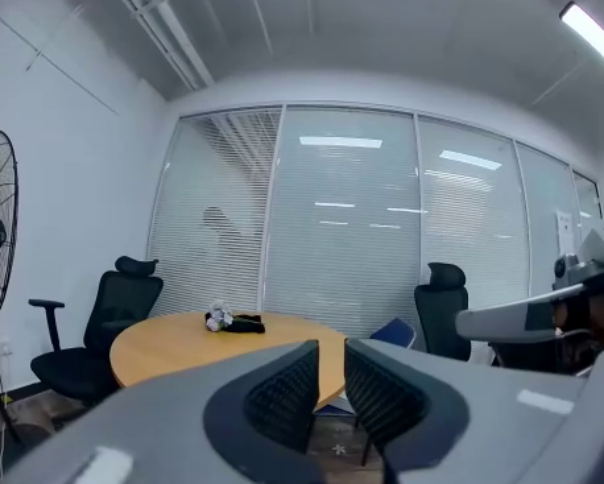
**Question:** Given the spot at pixel (285, 78) and the spot at pixel (418, 245), return the one closer to the camera.
**Answer:** The spot at pixel (418, 245)

**Question:** Between the spot at pixel (450, 253) and the spot at pixel (480, 264), what's the distance?
**Answer:** 0.30 m

**Question:** the spot at pixel (480, 264) vs the spot at pixel (216, 87), which is further away
**Answer:** The spot at pixel (216, 87)

**Question:** Looking at this photo, what's the depth of the spot at pixel (450, 253)?
**Answer:** 1.20 m

**Question:** dist the spot at pixel (418, 245) to the spot at pixel (484, 286)?
**Answer:** 0.66 m

**Question:** In this photo, does the spot at pixel (301, 214) lie less than 2 m from the point the shot was taken from? Return a boolean.
**Answer:** True

